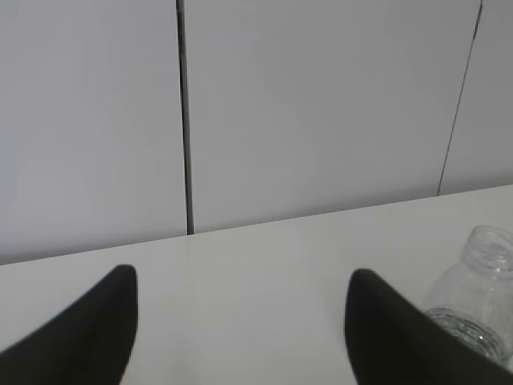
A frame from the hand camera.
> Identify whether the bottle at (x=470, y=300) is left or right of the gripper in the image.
right
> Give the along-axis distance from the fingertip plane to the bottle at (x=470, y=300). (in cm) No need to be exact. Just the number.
12
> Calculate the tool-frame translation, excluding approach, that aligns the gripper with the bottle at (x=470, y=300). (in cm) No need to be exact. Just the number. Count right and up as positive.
(14, -10)
